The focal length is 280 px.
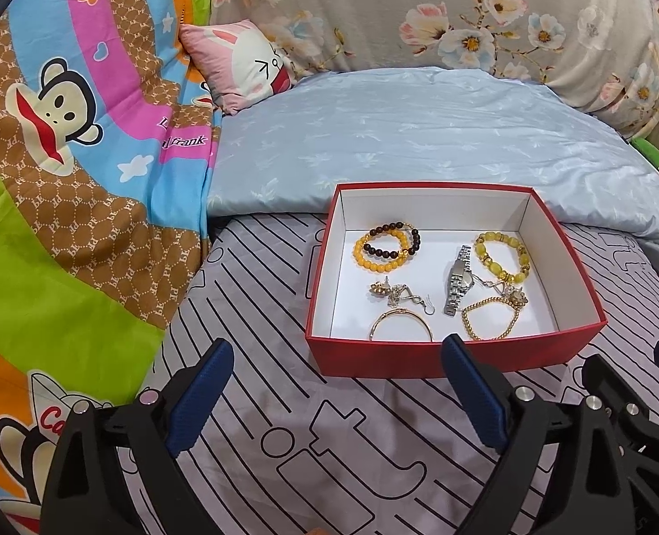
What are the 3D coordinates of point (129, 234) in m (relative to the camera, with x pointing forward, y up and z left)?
(0.298, 0.042, 0.268)

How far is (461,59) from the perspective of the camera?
71.3 centimetres

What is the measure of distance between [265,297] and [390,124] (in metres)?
0.397

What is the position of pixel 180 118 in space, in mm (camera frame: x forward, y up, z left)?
(485, 327, 333)

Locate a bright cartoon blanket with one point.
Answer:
(65, 192)

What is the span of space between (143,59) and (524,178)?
2.476ft

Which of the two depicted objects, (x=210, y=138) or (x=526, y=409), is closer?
(x=526, y=409)

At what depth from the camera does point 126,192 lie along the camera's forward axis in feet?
1.008

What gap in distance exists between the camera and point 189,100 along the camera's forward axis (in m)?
0.529

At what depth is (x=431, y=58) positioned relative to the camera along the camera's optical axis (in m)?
0.742

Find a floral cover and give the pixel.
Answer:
(470,21)

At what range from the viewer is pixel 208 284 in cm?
29.8

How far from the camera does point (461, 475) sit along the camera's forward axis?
0.138 m

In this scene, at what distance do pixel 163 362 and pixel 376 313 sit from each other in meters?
0.215

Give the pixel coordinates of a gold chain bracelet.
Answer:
[468,323]

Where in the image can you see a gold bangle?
(398, 311)

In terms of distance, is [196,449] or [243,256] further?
[243,256]

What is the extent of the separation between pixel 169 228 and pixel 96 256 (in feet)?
0.386

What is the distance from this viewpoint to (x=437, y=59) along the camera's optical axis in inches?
29.05

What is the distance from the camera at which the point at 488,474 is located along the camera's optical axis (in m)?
0.132

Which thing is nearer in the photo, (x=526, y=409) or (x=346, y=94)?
(x=526, y=409)

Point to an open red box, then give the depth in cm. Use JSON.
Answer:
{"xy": [538, 350], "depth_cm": 15.0}

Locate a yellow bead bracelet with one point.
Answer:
(481, 249)
